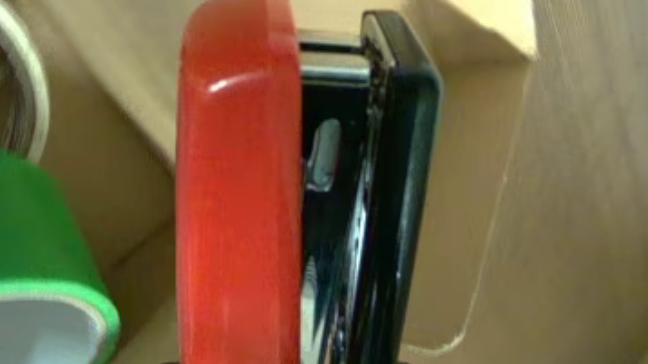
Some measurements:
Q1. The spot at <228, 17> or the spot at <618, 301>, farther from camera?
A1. the spot at <618, 301>

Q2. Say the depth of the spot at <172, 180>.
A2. 24.5 cm

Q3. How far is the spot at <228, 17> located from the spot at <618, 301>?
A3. 64.1 cm

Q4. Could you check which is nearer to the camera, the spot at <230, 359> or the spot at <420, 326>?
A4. the spot at <230, 359>

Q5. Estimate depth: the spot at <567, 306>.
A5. 53.8 cm

